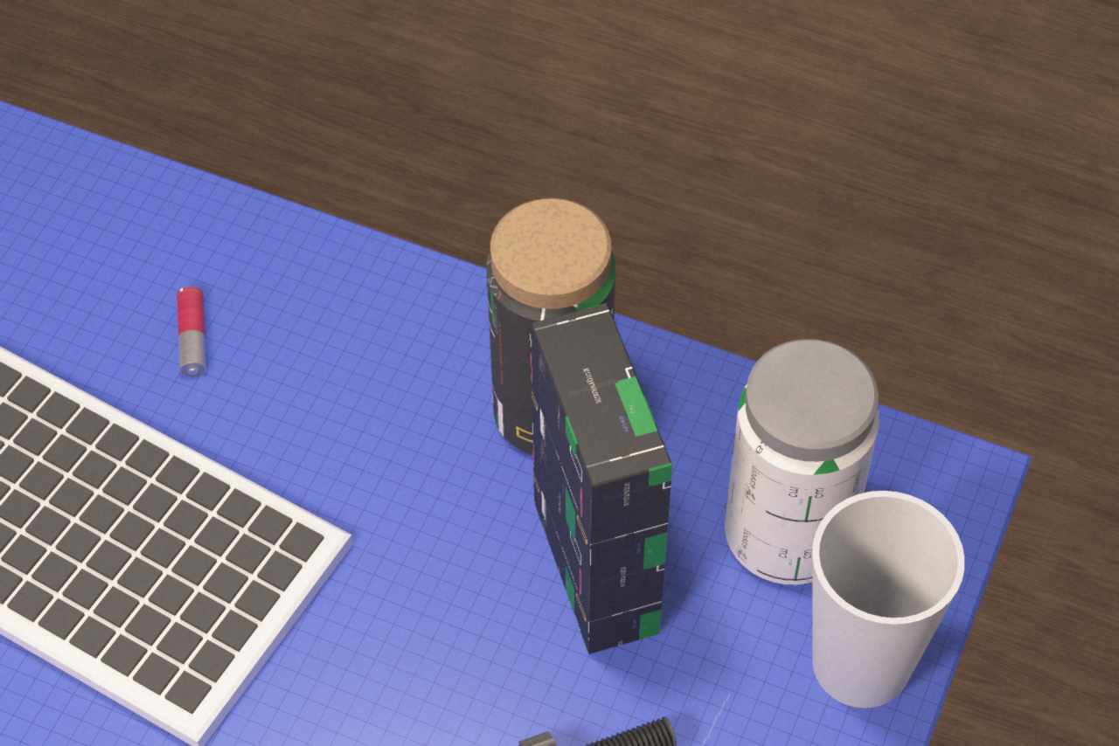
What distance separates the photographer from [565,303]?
102.5 centimetres

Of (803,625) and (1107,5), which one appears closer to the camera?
(803,625)

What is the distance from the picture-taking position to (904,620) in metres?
0.968

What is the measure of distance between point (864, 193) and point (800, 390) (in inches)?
43.92

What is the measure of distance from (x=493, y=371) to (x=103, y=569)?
0.215 meters

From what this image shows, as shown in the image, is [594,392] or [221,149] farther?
[221,149]

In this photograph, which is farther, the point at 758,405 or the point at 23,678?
the point at 23,678

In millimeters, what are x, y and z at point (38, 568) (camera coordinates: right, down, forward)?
(-256, 96, 1086)

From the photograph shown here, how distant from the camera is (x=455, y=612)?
3.580 ft

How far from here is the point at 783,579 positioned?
3.573ft

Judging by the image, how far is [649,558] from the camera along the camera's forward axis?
101.5 centimetres

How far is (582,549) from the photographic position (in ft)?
3.318

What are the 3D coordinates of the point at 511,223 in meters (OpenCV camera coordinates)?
(-0.022, -0.070, 1.039)

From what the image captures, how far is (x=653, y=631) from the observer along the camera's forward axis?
3.539 feet

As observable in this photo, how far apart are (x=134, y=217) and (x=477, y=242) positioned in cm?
85.0

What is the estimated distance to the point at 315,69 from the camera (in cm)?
218.1

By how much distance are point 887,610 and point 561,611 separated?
15.9 centimetres
